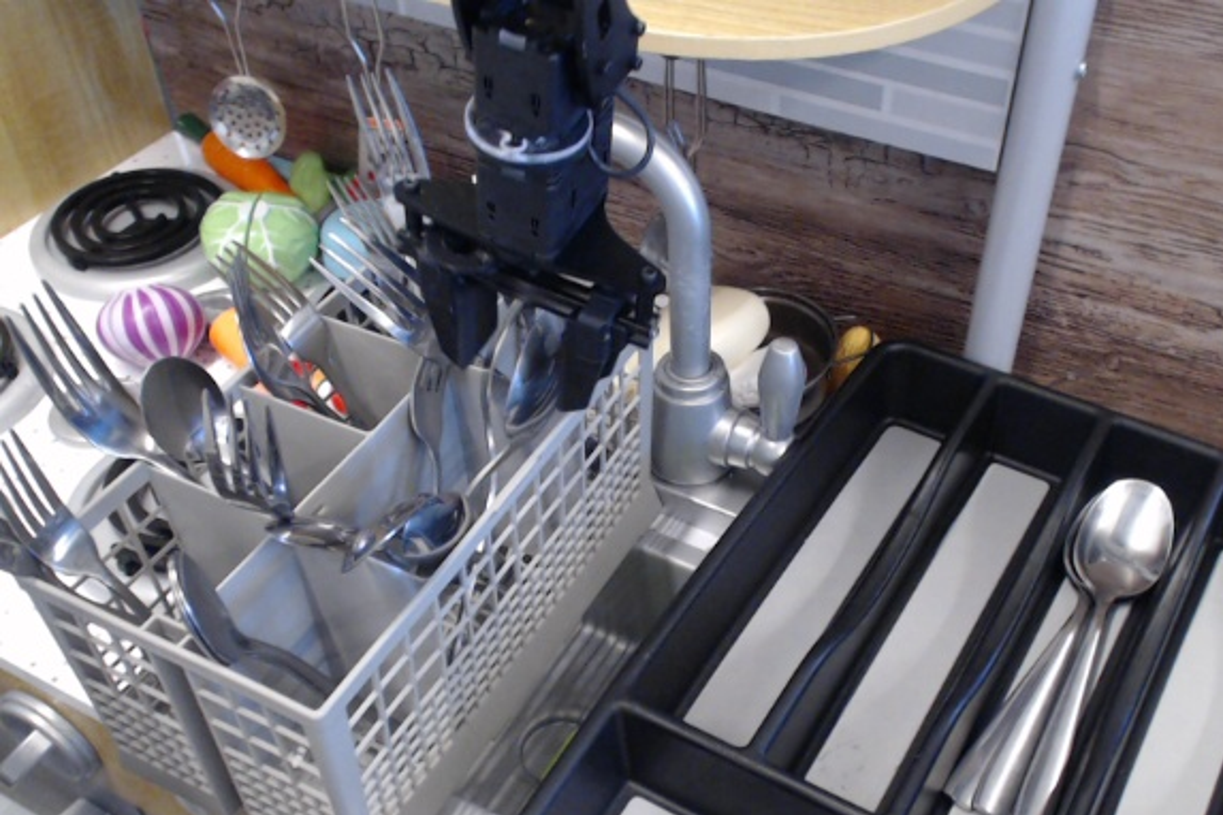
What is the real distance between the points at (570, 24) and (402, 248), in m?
0.120
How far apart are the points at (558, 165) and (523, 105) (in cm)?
2.1
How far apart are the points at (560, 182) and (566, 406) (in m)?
0.095
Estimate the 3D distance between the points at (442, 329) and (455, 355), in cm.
1.3
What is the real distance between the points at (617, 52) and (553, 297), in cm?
9.2
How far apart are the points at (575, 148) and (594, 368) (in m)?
0.084
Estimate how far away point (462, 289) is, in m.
0.470
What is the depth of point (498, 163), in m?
0.402
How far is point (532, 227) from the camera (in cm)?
42.8
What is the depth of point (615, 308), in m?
0.448
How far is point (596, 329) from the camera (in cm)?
44.5
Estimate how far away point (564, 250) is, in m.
0.442
